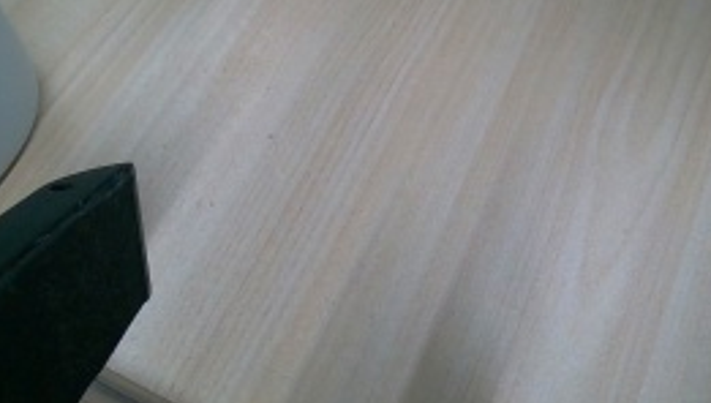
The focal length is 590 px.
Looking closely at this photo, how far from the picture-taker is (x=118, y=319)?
0.268 ft

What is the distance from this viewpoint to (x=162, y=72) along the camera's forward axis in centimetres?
17.8

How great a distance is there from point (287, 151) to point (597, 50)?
107 mm

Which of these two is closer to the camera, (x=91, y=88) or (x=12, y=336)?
(x=12, y=336)

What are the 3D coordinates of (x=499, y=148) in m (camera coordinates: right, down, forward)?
(0.043, -0.016, 0.174)

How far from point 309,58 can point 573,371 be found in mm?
118

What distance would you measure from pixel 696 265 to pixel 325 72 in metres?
0.123

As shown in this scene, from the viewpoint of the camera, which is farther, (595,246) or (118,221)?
(595,246)

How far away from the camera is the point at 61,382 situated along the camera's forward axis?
0.069 meters

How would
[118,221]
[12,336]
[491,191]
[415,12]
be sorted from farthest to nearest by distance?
[415,12] → [491,191] → [118,221] → [12,336]

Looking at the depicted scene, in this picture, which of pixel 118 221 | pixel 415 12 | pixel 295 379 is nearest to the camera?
pixel 118 221

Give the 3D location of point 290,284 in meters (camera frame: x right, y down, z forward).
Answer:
(-0.017, 0.022, 0.157)

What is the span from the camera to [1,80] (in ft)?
0.493

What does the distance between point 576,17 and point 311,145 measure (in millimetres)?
101

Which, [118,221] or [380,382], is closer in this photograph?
[118,221]

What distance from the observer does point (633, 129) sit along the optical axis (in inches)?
7.07

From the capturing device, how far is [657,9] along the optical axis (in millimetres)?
197

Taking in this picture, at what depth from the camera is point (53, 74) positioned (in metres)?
0.176

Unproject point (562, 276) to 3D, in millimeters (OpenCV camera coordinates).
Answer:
(58, 21, 162)

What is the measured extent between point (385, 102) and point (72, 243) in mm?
120

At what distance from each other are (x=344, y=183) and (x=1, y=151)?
9.0 cm

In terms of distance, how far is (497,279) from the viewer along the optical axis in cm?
16.0

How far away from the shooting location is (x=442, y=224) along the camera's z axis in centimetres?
16.5
